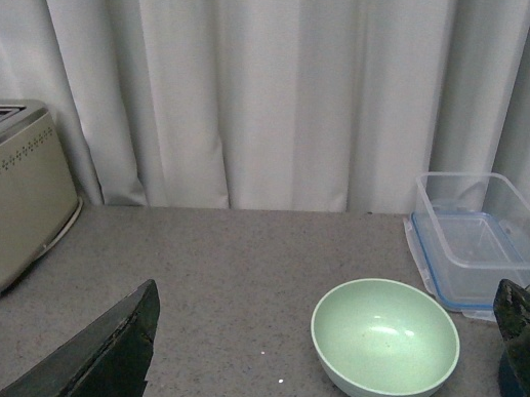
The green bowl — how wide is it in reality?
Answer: 134 mm
